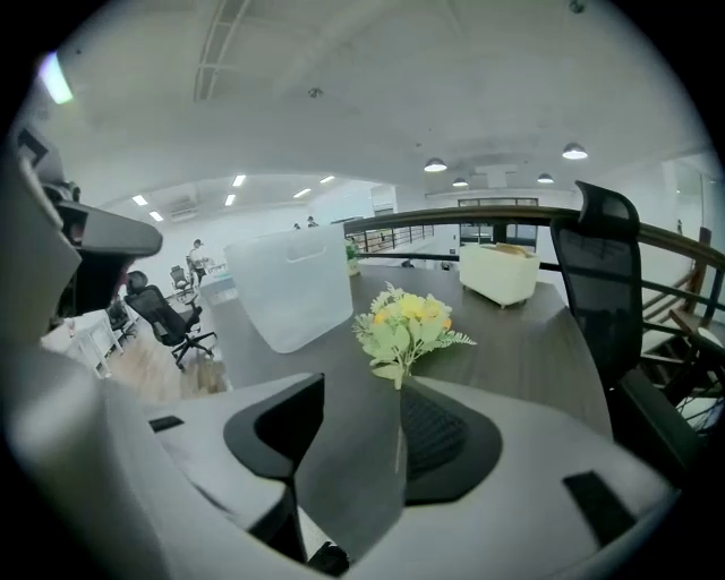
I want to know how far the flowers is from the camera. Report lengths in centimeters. approximately 23.9 cm
